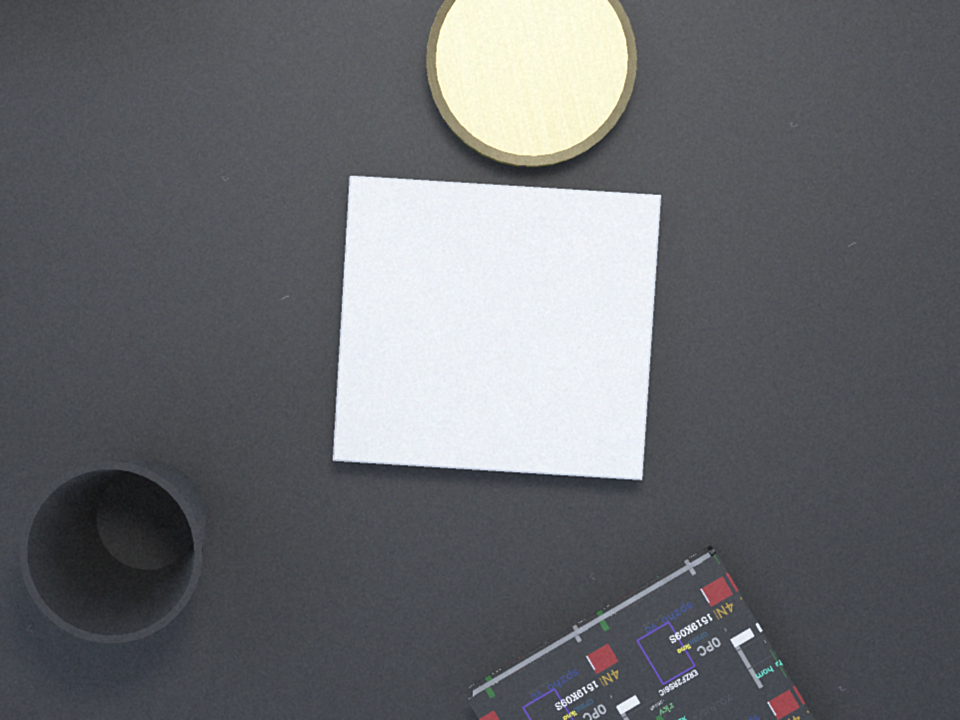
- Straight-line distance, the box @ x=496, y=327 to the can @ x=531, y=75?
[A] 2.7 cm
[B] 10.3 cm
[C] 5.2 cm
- [B] 10.3 cm
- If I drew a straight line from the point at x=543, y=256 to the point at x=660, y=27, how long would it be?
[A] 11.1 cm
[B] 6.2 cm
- [A] 11.1 cm
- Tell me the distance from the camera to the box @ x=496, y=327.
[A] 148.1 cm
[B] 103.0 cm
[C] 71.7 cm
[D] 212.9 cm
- [B] 103.0 cm
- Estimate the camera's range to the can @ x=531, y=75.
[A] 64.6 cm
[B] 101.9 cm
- [B] 101.9 cm
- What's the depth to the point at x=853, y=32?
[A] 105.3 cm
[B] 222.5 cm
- [A] 105.3 cm
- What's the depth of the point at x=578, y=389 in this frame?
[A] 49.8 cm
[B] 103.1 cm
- [B] 103.1 cm
